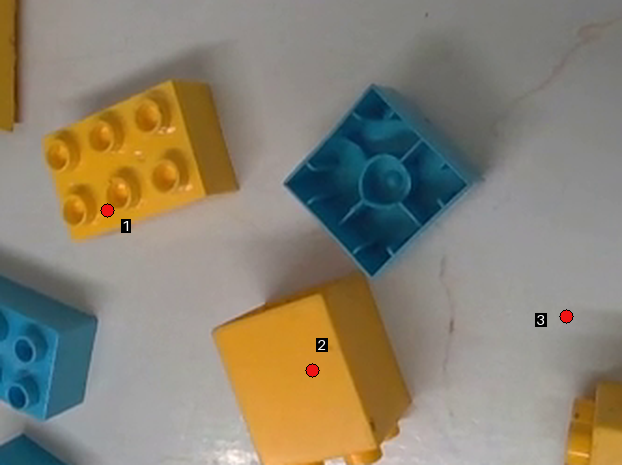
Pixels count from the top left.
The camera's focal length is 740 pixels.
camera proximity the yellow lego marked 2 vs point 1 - the yellow lego marked 2
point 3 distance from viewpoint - 0.178 m
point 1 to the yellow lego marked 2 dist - 0.076 m
